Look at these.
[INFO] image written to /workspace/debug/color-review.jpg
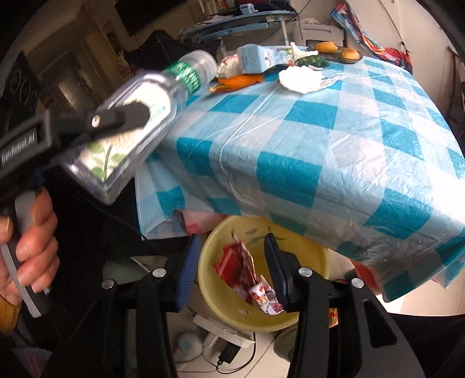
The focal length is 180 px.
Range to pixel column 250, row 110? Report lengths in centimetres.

~20.0 centimetres

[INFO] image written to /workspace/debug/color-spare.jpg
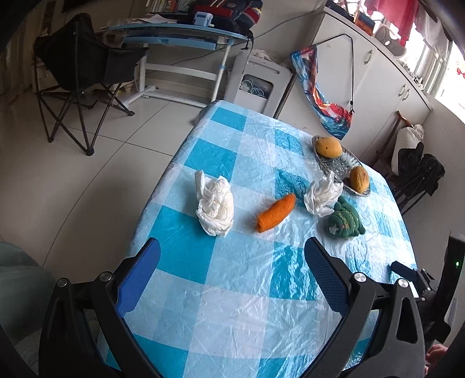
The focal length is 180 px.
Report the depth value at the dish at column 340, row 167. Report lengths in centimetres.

~30.6 centimetres

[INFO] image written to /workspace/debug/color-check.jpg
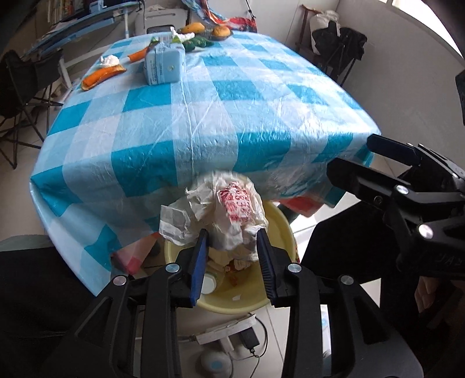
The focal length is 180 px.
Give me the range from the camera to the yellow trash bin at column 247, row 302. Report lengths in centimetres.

~25.3 centimetres

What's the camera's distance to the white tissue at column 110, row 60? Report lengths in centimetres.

~19.9 centimetres

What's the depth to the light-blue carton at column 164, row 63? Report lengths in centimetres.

~16.1 centimetres

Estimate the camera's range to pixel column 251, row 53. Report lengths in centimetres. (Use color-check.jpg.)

~29.3 centimetres

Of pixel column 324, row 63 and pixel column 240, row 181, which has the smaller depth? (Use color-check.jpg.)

pixel column 240, row 181

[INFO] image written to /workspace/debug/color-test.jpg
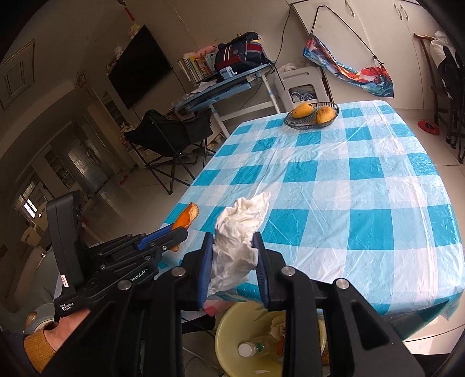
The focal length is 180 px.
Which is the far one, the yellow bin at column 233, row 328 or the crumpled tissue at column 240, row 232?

the yellow bin

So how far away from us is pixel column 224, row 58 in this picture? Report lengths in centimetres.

~91.9 centimetres

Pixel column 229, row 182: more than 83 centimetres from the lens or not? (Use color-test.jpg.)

nope

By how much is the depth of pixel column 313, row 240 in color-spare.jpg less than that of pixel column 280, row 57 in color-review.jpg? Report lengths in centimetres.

11.3 centimetres

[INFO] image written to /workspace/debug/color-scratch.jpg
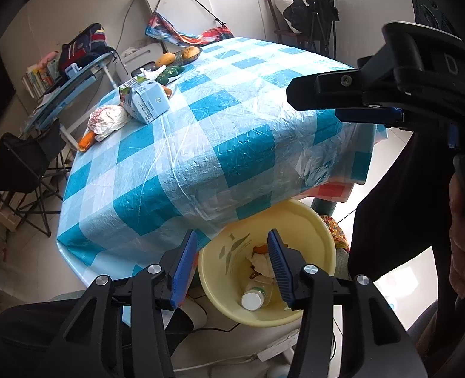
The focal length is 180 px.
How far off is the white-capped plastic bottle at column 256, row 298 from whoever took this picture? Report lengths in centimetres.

~28.7 centimetres

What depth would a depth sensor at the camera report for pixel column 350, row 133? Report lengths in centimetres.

~22.2 centimetres

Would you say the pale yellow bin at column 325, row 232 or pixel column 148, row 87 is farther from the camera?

the pale yellow bin at column 325, row 232

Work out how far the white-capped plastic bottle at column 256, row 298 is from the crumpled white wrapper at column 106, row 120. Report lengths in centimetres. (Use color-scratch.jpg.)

~38.7 centimetres

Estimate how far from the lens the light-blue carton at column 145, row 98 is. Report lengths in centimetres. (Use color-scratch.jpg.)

~19.3 centimetres

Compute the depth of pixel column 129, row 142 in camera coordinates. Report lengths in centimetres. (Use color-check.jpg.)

~12.9 centimetres

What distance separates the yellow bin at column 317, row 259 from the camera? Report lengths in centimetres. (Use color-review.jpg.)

~27.2 centimetres

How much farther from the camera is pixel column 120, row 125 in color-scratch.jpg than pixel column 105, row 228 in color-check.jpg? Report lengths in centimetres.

5.2 centimetres

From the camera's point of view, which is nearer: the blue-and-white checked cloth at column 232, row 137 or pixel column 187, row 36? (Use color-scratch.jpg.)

the blue-and-white checked cloth at column 232, row 137

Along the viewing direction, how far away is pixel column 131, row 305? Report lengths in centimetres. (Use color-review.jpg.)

~6.0 centimetres

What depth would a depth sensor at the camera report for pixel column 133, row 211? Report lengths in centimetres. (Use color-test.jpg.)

~176.1 centimetres

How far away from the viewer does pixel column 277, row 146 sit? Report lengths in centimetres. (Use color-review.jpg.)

~15.0 centimetres

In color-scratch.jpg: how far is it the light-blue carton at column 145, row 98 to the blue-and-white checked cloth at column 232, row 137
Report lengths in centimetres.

~13.3 centimetres

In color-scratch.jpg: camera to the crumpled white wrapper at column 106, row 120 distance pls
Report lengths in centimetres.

~21.9 centimetres

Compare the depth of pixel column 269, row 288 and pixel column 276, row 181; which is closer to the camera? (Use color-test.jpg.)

pixel column 269, row 288

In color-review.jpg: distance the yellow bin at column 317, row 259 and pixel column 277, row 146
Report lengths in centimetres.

~22.4 centimetres

